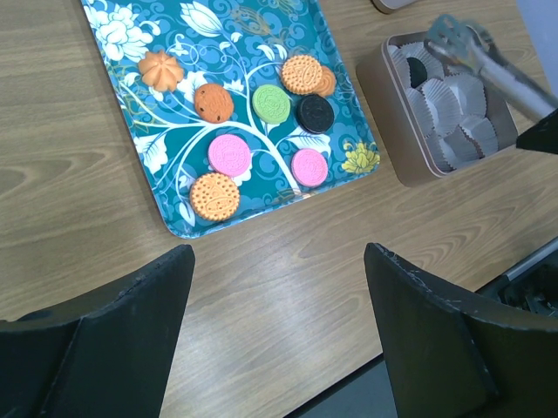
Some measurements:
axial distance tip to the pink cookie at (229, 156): 18.4 centimeters
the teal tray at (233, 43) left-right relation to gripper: Left
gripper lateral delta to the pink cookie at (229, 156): Left: 5.1 centimeters
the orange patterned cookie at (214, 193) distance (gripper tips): 19.6 centimeters
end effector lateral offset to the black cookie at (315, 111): Right: 4.1 centimeters
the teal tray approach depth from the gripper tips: 30.7 centimeters
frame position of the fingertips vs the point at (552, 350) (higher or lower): Higher
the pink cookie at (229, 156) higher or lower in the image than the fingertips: Higher
